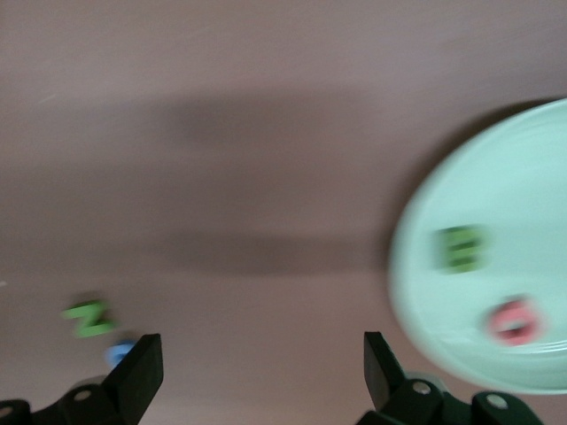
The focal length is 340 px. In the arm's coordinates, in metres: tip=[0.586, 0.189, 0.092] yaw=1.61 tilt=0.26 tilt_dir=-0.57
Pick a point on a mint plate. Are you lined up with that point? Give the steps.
Mint plate: at (496, 293)
Going straight down, the gripper lands at: (288, 253)
Error right in the picture ≈ 0.147 m
Error up in the picture ≈ -0.024 m
Picture right, in the arm's axes = (cos(yaw), sin(yaw)) = (cos(1.61), sin(1.61)) = (-0.039, 0.999)
Picture up, in the arm's axes = (-sin(yaw), cos(yaw)) = (-0.999, -0.039)
Move = error right * picture right + error up * picture up = 0.147 * (-0.039, 0.999) + (-0.024) * (-0.999, -0.039) = (0.018, 0.148) m
Goal = tip + move = (0.586, 0.189) + (0.018, 0.148) = (0.604, 0.337) m
Length of the move = sqrt(0.018^2 + 0.148^2) = 0.149 m
Lined up (within 0.02 m)? 0.149 >= 0.02, so no
